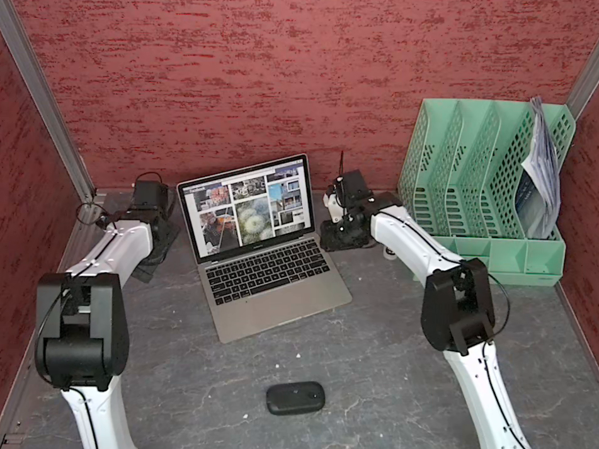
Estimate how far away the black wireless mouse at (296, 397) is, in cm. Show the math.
Real size ≈ 11.3 cm
Opposite edges: (267, 397), (326, 397)
Size in the image = 326 − 267 = 59 px
Focal length ≈ 460 px
Depth = focal length × real size / size in the image = 460 × 11.3 / 59 = 88.1 cm
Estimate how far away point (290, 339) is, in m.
0.962
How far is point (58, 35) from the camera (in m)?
0.935
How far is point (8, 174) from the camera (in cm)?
92.4
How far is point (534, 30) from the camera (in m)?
0.925
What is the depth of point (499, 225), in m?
1.151
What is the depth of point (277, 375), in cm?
91.5
